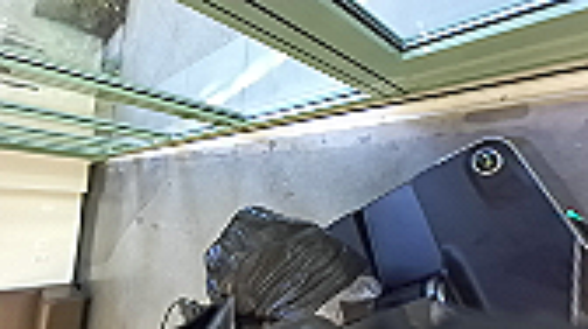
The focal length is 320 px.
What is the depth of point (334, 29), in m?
0.703
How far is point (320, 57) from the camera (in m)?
0.840
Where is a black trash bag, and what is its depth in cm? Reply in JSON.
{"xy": [281, 267], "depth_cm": 63.1}
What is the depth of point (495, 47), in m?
0.702
